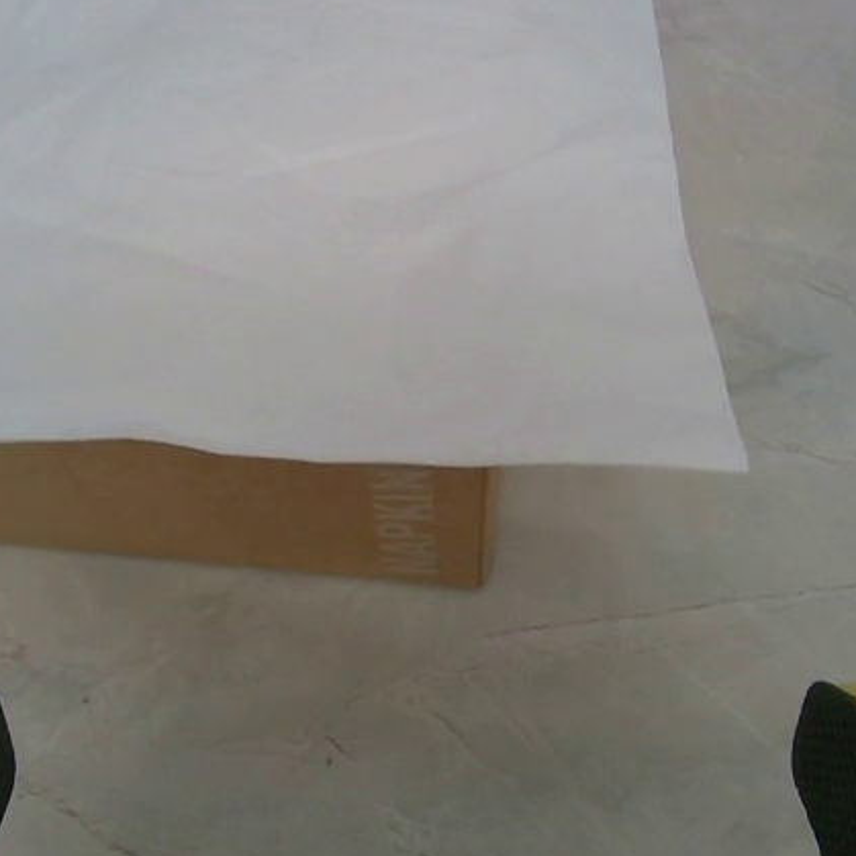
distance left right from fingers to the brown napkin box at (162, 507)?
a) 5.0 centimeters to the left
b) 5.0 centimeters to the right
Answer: a)
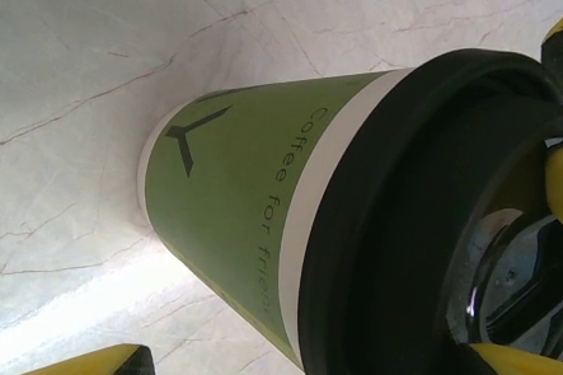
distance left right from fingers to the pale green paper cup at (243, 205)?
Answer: 1.3 centimeters to the left
